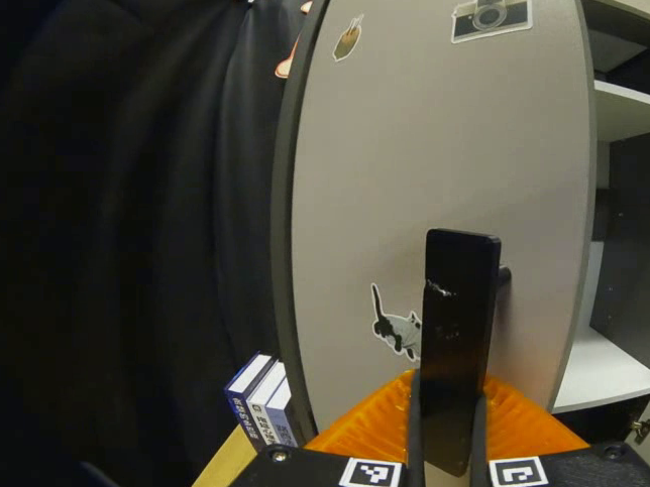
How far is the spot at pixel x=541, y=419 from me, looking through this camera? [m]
0.079 m
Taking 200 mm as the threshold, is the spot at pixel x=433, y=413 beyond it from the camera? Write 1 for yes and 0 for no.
0
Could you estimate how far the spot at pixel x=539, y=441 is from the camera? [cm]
6.9 cm
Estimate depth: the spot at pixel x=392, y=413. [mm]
111 mm
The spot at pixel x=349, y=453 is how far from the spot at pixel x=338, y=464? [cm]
1.6 cm
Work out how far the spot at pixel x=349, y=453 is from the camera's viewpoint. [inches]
3.4 in
